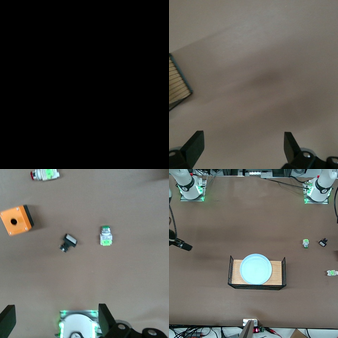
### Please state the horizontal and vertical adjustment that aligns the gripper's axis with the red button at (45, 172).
5.2cm to the left; 27.4cm up.

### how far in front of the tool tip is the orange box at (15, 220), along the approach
Roughly 29.5cm.

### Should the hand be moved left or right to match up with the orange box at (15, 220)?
Left.

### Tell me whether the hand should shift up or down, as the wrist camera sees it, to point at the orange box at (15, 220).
Up.

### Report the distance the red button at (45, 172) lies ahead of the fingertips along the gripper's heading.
Roughly 26.2cm.

